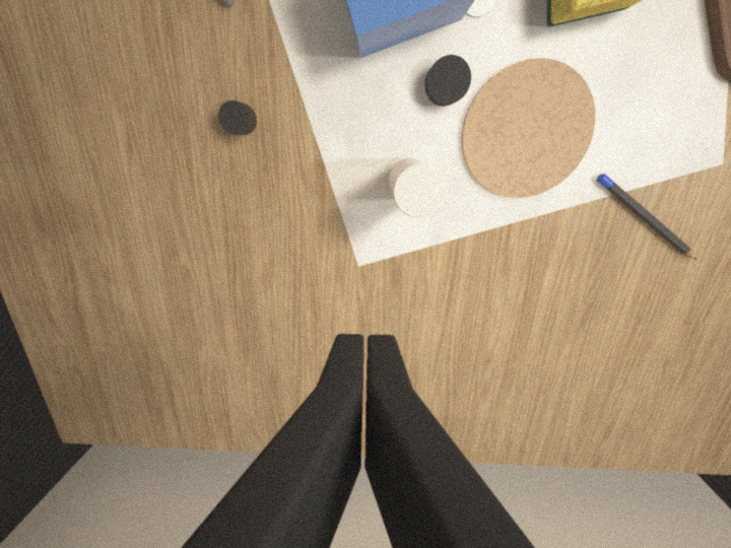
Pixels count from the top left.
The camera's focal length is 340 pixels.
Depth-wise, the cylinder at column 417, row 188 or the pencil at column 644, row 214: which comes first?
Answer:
The cylinder.
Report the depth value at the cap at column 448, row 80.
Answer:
24.5 cm.
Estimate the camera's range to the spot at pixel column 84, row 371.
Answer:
37.5 cm.
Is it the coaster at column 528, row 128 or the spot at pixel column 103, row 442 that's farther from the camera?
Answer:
The spot at pixel column 103, row 442.
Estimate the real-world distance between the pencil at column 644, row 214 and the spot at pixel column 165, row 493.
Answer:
59.5 cm.
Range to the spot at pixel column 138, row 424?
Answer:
40.1 cm.
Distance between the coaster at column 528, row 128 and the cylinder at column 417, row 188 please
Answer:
12.7 cm.
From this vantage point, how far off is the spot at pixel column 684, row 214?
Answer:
29.0 cm.
